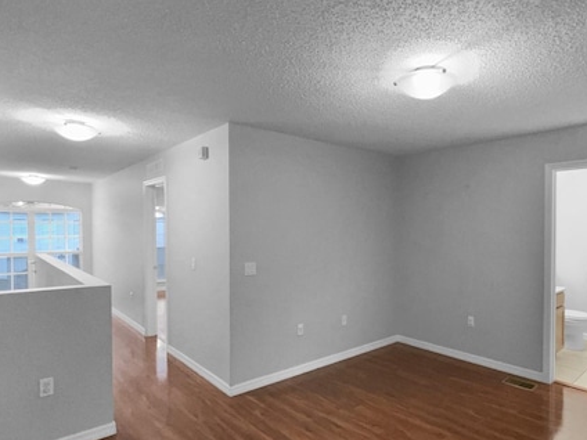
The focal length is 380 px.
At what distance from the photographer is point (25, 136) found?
445cm

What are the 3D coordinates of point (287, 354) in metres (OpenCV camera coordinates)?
(-0.04, 1.40, 3.83)

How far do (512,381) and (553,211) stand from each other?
172 cm

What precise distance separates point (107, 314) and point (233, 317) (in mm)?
980

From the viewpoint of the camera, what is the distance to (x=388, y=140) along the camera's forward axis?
162 inches

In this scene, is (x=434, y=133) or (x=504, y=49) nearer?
(x=504, y=49)

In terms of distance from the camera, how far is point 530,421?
2.59m

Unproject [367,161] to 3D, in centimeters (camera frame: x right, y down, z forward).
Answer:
(95, -71, 465)

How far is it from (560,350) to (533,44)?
390cm

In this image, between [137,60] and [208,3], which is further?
[137,60]

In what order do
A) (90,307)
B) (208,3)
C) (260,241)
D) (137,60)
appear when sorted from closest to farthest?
(208,3)
(137,60)
(90,307)
(260,241)

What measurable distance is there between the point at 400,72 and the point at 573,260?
4.41 meters

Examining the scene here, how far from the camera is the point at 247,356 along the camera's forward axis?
11.7ft

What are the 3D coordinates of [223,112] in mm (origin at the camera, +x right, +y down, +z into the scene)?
(-536, -862, 3326)

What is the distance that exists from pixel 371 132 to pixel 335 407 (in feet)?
8.58

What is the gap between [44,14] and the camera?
1.98 meters

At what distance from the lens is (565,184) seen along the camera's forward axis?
4.90 metres

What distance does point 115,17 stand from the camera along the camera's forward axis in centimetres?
196

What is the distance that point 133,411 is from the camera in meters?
3.28

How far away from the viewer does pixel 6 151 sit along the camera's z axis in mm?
5355

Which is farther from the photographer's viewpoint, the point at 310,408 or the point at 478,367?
the point at 478,367

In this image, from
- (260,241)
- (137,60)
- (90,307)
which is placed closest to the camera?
(137,60)

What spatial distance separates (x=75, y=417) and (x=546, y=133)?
4620 mm
